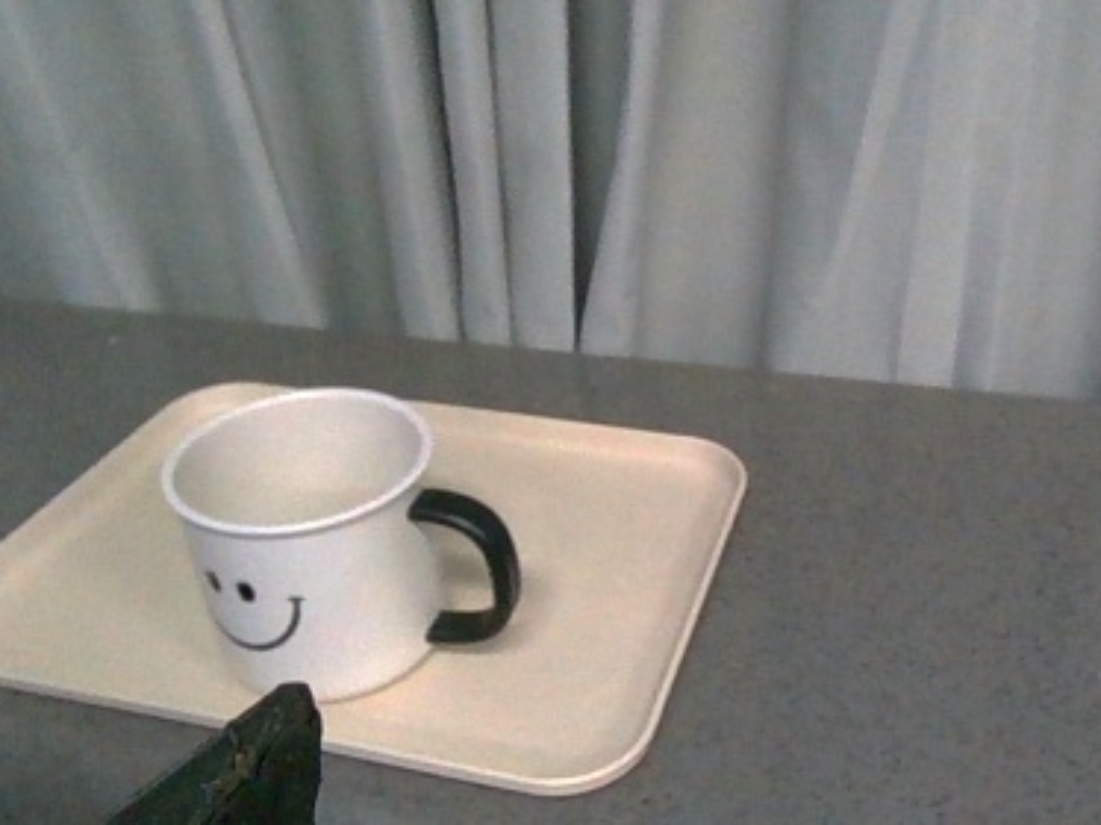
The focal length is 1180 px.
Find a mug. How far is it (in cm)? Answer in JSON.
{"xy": [328, 537], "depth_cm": 39.4}
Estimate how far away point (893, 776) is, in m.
0.414
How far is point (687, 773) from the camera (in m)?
0.415
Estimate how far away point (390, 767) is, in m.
0.417
